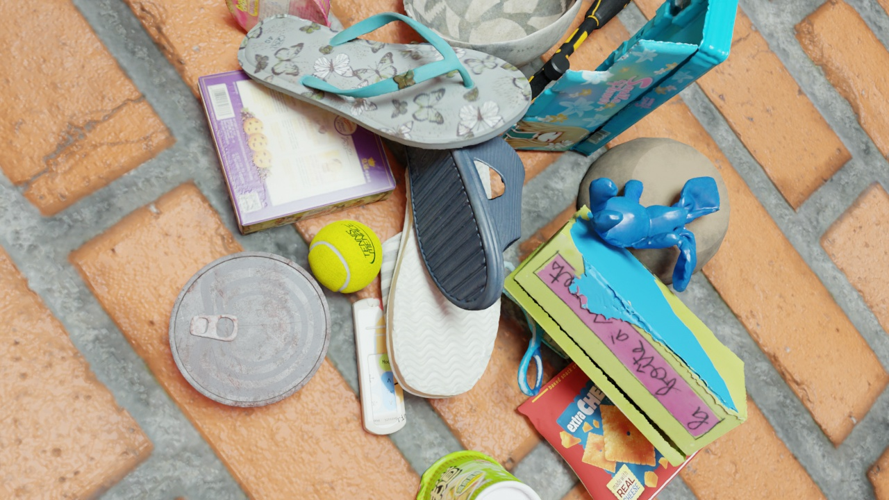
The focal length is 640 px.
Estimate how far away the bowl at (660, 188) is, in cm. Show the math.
Edge pixels: (603, 154), (717, 252)
Physical span: about 15.9 cm
Span in pixels = sqrt((717 - 603)^2 + (252 - 154)^2) = 150 px
Distance from the camera = focal length * physical span / span in pixels = 640 * 15.9 / 150 = 67.8 cm
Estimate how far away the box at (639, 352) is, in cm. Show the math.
Edge pixels: (544, 243), (726, 432)
Physical span: about 24.2 cm
Span in pixels = sqrt((726 - 544)^2 + (432 - 243)^2) = 262 px
Distance from the camera = focal length * physical span / span in pixels = 640 * 24.2 / 262 = 59.1 cm
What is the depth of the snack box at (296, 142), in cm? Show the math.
Edge pixels: (224, 177), (380, 138)
Physical span: about 15.0 cm
Span in pixels = sqrt((380 - 224)^2 + (177 - 138)^2) = 161 px
Distance from the camera = focal length * physical span / span in pixels = 640 * 15.0 / 161 = 59.6 cm
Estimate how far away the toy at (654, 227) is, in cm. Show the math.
Edge pixels: (589, 208), (719, 208)
Physical span: about 11.7 cm
Span in pixels = 719 - 589 = 130 px
Distance from the camera = focal length * physical span / span in pixels = 640 * 11.7 / 130 = 57.6 cm
